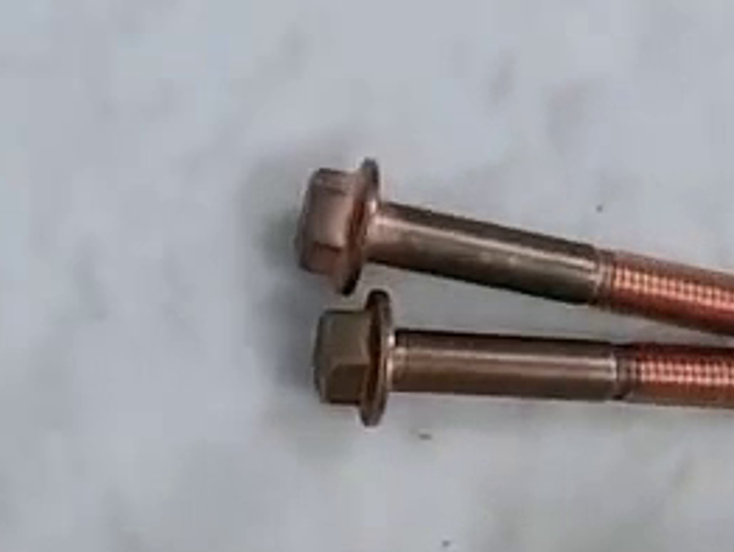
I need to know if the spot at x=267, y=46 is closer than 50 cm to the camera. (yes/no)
Yes.
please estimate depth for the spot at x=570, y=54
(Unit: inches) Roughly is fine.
About 8 in.
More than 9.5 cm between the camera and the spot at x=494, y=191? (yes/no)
Yes.
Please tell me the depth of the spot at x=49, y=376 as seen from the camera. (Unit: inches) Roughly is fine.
It's 8 in away.
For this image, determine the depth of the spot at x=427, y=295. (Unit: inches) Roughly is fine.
I'd say 8 in.
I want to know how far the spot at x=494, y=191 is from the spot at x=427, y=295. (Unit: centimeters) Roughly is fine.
Around 2 cm, point to point.
